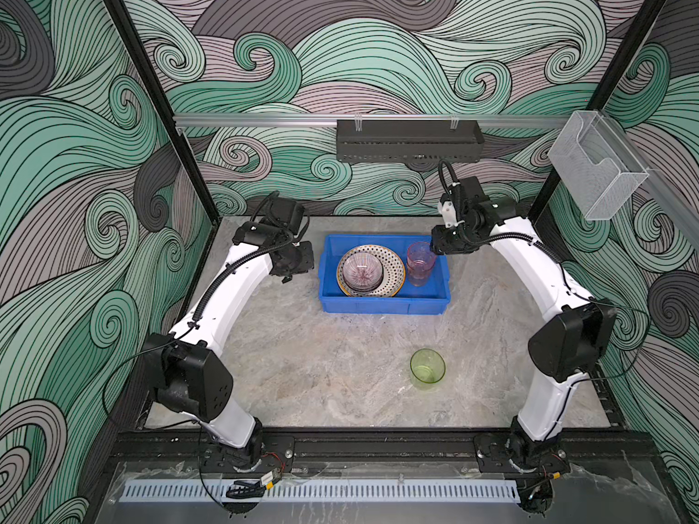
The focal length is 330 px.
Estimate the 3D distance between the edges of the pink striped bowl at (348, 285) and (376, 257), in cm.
11.3
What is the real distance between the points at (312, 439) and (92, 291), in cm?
58.2
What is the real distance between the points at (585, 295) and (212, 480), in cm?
81.4
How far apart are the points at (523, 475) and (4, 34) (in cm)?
125.7
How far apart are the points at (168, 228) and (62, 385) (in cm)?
47.1
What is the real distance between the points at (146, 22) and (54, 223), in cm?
51.7
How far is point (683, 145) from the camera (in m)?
0.698
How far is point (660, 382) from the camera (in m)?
0.755
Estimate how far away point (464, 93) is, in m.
0.922
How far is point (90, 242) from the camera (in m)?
0.703
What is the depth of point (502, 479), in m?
0.721
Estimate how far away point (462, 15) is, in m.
0.785
